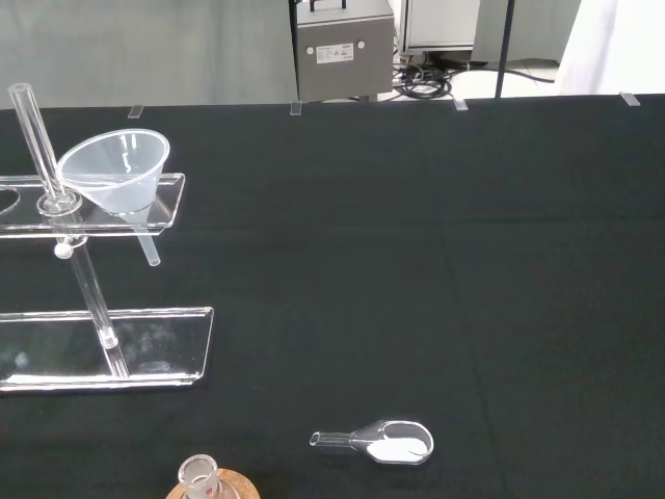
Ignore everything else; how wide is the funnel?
about 76 millimetres
